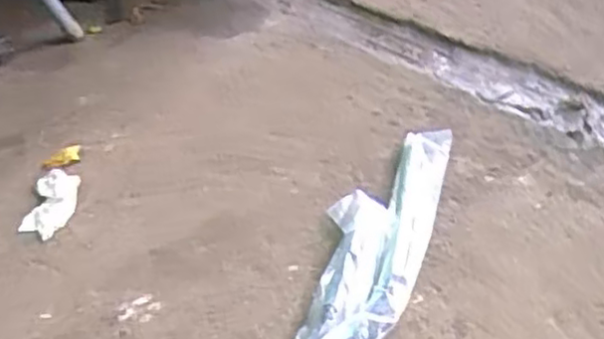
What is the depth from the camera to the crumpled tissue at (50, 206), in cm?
86.3
